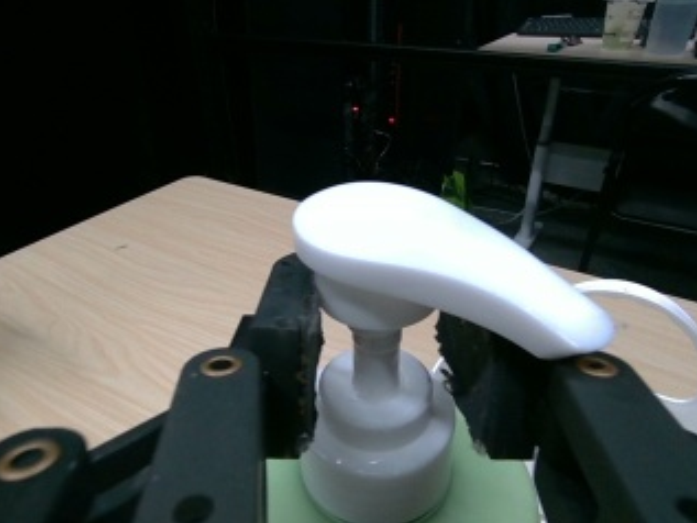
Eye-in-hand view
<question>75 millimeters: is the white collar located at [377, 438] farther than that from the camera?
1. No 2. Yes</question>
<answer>2</answer>
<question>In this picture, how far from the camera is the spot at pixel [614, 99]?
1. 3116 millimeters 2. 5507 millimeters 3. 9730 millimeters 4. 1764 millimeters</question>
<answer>4</answer>
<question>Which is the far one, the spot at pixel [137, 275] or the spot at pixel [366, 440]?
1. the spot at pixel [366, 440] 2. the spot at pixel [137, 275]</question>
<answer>2</answer>
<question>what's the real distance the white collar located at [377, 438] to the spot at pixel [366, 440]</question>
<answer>2 millimeters</answer>
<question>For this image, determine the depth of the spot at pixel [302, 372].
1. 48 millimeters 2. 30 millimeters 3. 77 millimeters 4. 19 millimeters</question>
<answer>3</answer>
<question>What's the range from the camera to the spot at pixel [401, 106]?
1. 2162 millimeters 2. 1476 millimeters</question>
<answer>1</answer>
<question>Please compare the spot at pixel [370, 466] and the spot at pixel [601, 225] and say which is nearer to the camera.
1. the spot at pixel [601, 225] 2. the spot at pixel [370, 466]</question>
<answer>2</answer>
